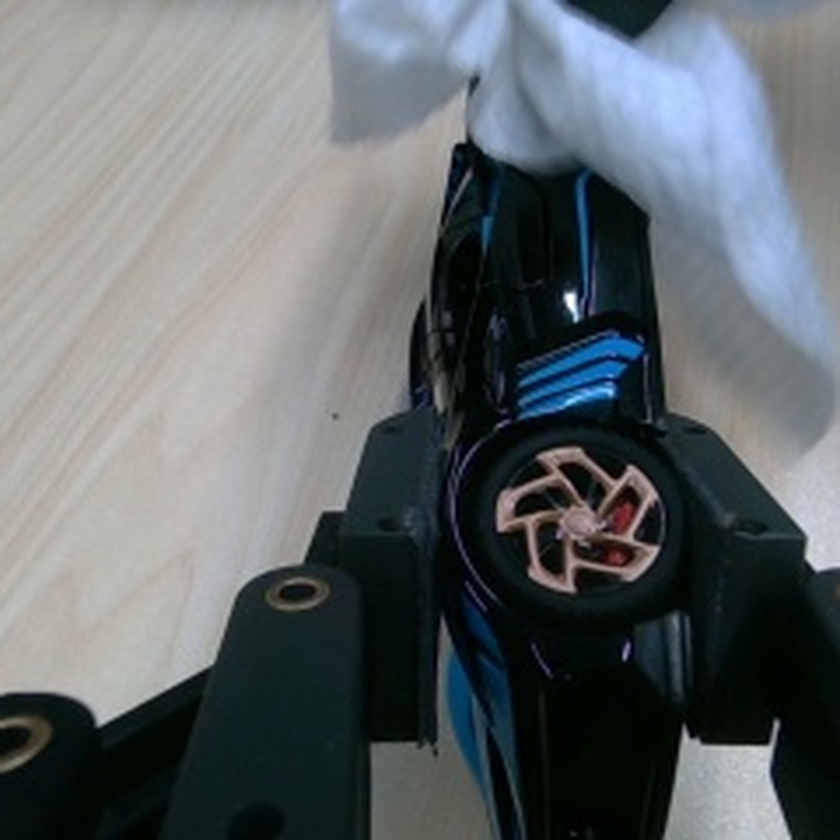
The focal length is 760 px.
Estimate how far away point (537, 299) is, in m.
0.089
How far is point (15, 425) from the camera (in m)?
0.170
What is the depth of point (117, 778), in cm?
6.0
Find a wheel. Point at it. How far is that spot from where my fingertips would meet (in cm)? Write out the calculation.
Where the fingertips would meet: at (538, 464), depth ≈ 11.2 cm
Wheel: at (579, 523), depth ≈ 7.9 cm
Forward = object depth − fingertip depth = 7.9 − 11.2 = -3.3 cm
Right of the fingertips ≈ 0.1 cm
Down from the fingertips ≈ 0.4 cm
Total distance = √(forward² + right² + down²) = √((-3.3)² + 0.1² + 0.4²) = 3.3 cm
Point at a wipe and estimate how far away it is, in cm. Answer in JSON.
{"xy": [642, 110], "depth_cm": 9.5}
